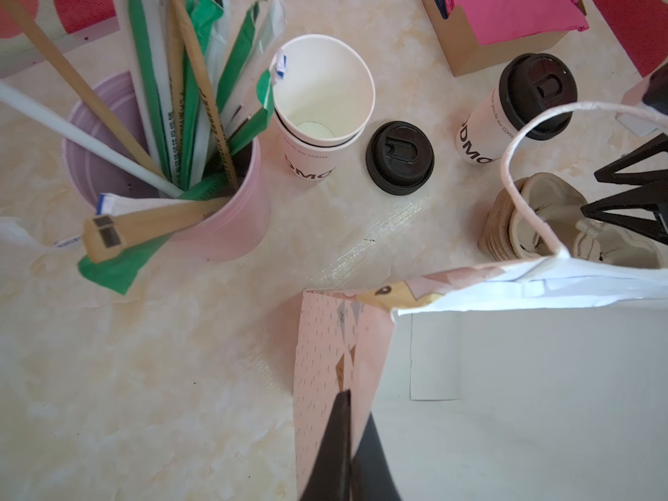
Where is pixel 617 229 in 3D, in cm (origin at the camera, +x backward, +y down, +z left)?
(-32.2, -2.4, -34.7)

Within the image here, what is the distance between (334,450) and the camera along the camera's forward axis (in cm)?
6.8

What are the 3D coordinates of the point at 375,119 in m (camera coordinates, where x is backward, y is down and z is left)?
(-0.375, -0.167, -0.058)

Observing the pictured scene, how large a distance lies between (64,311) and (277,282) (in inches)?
8.14

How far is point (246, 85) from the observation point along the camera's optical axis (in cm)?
16.6

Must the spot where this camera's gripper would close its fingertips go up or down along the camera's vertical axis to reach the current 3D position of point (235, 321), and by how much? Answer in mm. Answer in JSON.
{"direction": "down", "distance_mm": 24}

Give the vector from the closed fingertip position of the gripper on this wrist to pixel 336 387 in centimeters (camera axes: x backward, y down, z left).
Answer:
(-1.6, 0.1, 0.3)

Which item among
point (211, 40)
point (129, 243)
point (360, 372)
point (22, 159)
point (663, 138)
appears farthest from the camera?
point (22, 159)

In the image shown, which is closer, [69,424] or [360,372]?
[360,372]

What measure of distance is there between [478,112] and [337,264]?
0.24 meters

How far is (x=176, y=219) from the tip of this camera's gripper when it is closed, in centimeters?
12.3

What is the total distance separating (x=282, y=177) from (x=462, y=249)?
25.3 centimetres

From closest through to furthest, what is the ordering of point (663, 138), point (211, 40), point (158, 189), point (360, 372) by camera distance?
point (360, 372), point (211, 40), point (158, 189), point (663, 138)

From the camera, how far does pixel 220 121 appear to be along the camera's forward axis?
0.18 meters

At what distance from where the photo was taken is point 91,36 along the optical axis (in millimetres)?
344

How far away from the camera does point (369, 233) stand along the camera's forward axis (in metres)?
0.35

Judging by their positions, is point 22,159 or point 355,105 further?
point 22,159

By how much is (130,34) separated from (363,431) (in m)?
0.19

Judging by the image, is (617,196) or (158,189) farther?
(617,196)

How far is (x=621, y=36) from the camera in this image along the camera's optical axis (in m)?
0.51

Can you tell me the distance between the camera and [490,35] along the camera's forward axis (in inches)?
13.90

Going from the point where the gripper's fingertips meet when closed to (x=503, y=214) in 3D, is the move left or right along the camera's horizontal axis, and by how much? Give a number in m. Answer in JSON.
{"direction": "right", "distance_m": 0.191}

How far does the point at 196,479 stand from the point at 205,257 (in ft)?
0.69

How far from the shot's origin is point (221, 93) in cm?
17.7

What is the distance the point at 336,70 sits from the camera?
9.90 inches

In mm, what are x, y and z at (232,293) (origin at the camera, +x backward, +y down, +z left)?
(-321, 44, 112)

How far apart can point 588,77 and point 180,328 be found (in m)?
0.70
